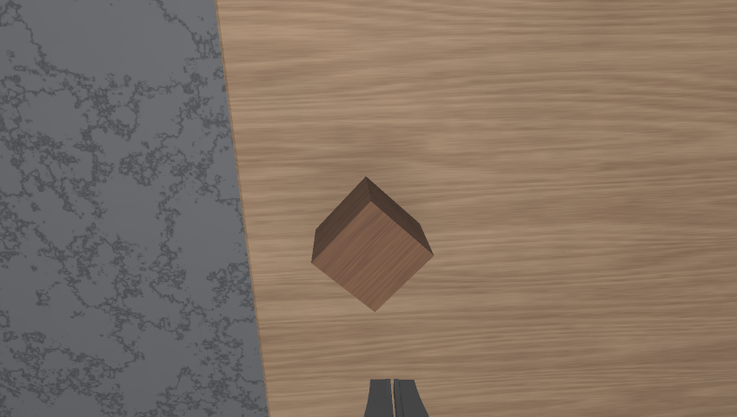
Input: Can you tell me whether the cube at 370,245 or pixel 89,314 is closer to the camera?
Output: The cube at 370,245
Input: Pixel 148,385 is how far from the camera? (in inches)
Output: 51.2 inches
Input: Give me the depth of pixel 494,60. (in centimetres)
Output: 26.2 centimetres
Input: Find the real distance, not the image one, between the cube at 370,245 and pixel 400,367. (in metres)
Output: 0.133 metres
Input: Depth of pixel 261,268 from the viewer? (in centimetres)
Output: 29.8 centimetres
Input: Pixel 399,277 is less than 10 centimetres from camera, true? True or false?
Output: False
